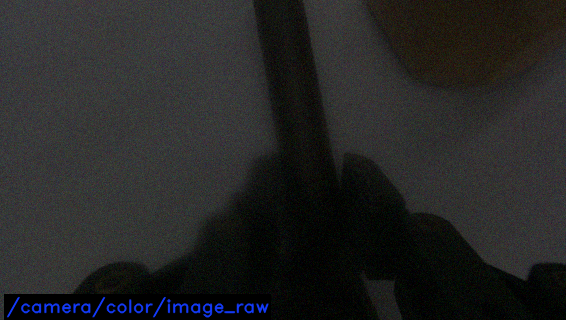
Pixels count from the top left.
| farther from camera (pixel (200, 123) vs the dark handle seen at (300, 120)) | pixel (200, 123) |
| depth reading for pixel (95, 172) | 4.3in |
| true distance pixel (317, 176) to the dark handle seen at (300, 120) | 0.7in |
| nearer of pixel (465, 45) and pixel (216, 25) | pixel (465, 45) |
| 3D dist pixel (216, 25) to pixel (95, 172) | 3.0in |
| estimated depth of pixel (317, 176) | 3.4in |
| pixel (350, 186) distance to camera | 3.3in |
